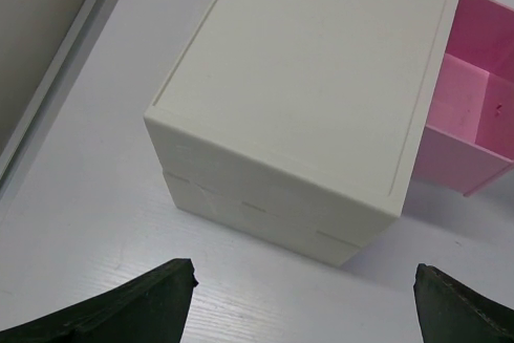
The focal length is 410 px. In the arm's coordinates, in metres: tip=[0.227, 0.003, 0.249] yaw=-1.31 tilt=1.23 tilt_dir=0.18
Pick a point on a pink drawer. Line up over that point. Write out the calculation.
Pink drawer: at (489, 131)
Going straight down, the gripper lands at: (256, 330)
Gap right in the image ≈ 0.180 m
Gap up in the image ≈ 0.157 m
Image right, in the arm's axes = (cos(yaw), sin(yaw)) = (cos(-1.31), sin(-1.31)) = (0.258, -0.966)
Image up, in the arm's axes = (-sin(yaw), cos(yaw)) = (0.966, 0.258)
Move = gap right × image right + gap up × image up = 0.180 × (0.258, -0.966) + 0.157 × (0.966, 0.258) = (0.198, -0.133) m
New position = tip + move = (0.227, 0.003) + (0.198, -0.133) = (0.425, -0.130) m
Length of the move = √(0.198² + (-0.133)²) = 0.239 m
Lined up before moving (within 0.02 m)? 0.239 ≥ 0.02, so no
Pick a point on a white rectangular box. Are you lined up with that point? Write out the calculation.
White rectangular box: at (286, 116)
Going straight down, the gripper lands at: (256, 330)
Gap right in the image ≈ 0.002 m
Gap up in the image ≈ 0.117 m
Image right, in the arm's axes = (cos(yaw), sin(yaw)) = (cos(-1.31), sin(-1.31)) = (0.258, -0.966)
Image up, in the arm's axes = (-sin(yaw), cos(yaw)) = (0.966, 0.258)
Move = gap right × image right + gap up × image up = 0.002 × (0.258, -0.966) + 0.117 × (0.966, 0.258) = (0.114, 0.028) m
New position = tip + move = (0.227, 0.003) + (0.114, 0.028) = (0.341, 0.031) m
Length of the move = √(0.114² + 0.028²) = 0.117 m
Lined up (within 0.02 m)? 0.117 ≥ 0.02, so no
